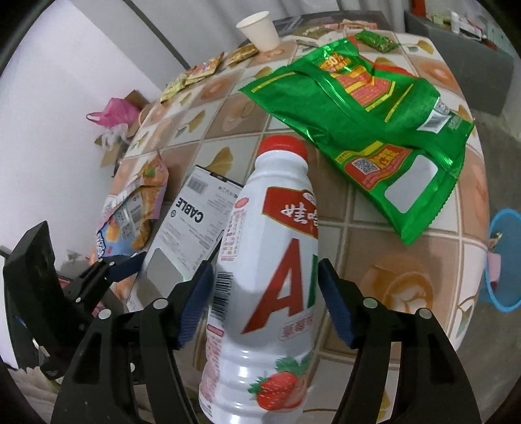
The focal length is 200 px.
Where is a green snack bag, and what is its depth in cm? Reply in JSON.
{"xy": [364, 111], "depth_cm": 16.6}
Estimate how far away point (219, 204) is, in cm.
16.4
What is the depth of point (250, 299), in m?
0.085
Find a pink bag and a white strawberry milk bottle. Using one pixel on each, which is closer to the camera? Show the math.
Pink bag: pixel (113, 113), depth ≈ 86.9 cm
White strawberry milk bottle: pixel (270, 277), depth ≈ 8.9 cm
Comparison: 8.9 < 86.9
Closer to the camera: white strawberry milk bottle
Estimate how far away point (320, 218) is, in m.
0.159
